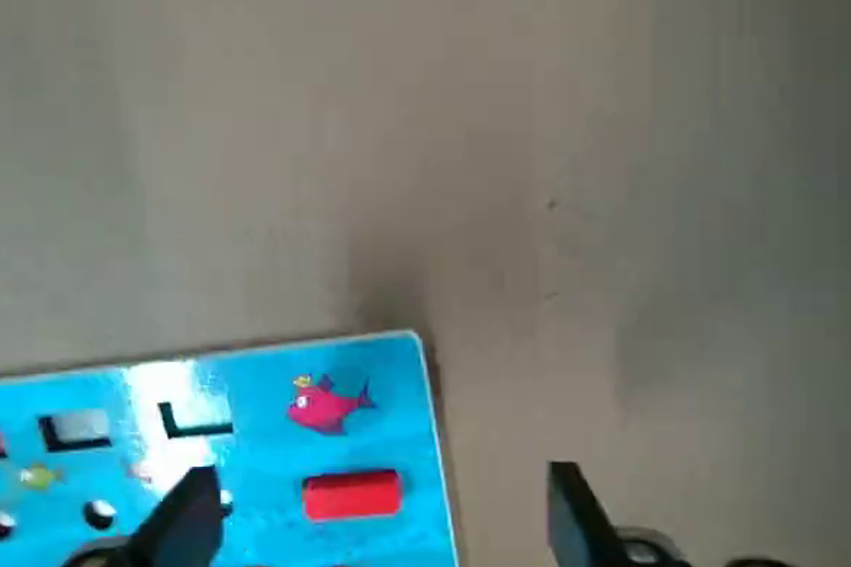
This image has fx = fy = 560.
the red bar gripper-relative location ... 1.5 cm to the left; 2.2 cm down; 2.7 cm forward
